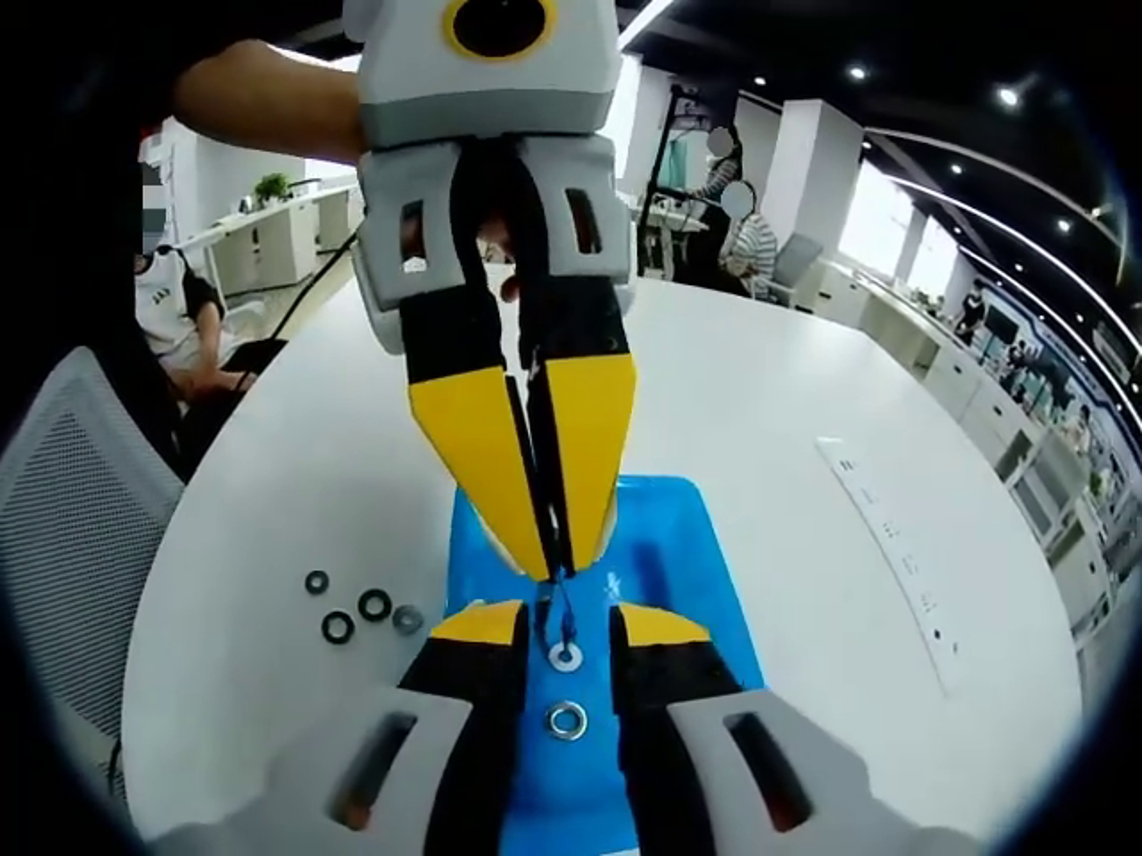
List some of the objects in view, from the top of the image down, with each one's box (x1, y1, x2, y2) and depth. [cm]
white cabinet: [316, 189, 359, 251]; 286.4 cm
white cabinet: [257, 202, 316, 287]; 211.1 cm
gray mesh chair: [760, 234, 823, 307]; 179.3 cm
white cabinet: [814, 268, 871, 328]; 239.7 cm
black rubber ring: [305, 571, 330, 596]; 16.3 cm
silver metal washer: [393, 605, 425, 637]; 16.2 cm
silver metal washer: [548, 642, 583, 672]; 16.0 cm
silver metal washer: [544, 701, 587, 742]; 13.6 cm

